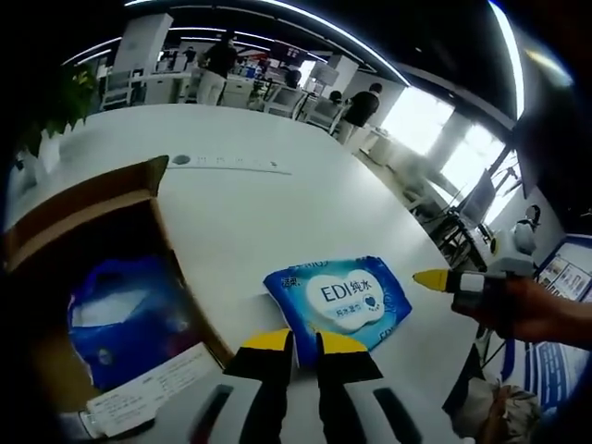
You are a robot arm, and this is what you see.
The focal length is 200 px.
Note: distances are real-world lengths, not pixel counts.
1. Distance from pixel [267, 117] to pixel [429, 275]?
85.8 centimetres
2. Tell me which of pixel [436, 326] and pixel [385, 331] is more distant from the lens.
pixel [436, 326]
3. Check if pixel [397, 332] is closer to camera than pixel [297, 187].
yes
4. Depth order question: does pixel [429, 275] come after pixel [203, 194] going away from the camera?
no
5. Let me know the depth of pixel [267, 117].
73.5 centimetres
